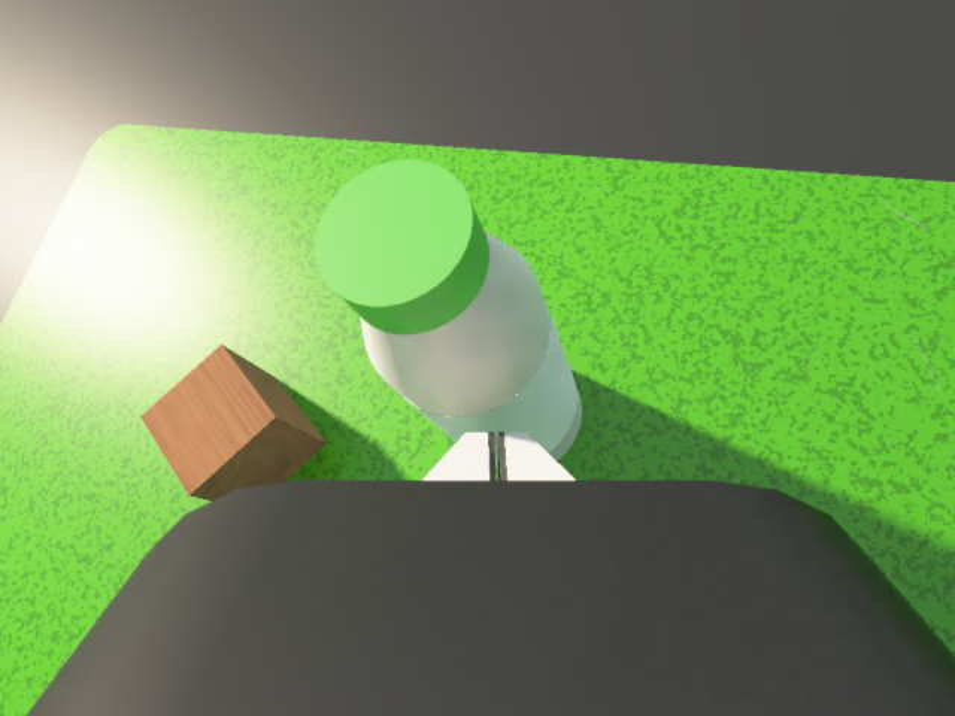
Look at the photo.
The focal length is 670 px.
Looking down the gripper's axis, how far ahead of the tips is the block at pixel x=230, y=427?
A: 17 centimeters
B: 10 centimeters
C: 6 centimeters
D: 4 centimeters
C
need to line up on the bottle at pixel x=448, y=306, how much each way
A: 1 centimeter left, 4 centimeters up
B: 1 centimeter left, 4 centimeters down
A
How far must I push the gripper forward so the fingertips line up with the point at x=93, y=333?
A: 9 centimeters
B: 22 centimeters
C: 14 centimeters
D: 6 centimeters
C
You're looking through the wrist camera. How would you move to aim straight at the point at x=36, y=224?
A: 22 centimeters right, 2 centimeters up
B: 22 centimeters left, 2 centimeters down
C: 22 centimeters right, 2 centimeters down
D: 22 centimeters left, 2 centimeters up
D
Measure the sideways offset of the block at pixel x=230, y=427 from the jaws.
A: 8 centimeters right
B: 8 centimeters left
B
